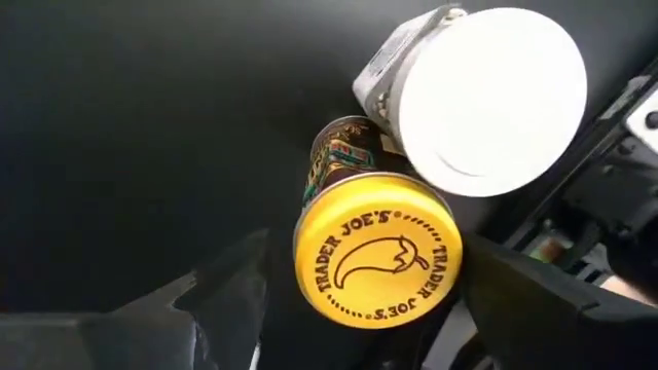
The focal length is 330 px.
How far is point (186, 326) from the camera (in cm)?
5.7
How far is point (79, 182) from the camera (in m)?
0.202
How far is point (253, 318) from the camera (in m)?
0.090
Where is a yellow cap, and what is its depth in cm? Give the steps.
Pixel: (377, 241)
Edge pixels: (298, 282), (453, 220)
Size in pixels = √((453 - 298)² + (282 - 220)²) = 167 px
Actual size ≈ 4.6 cm
Depth = focal length · actual size / size in pixels = 330 · 4.6 / 167 = 9.1 cm
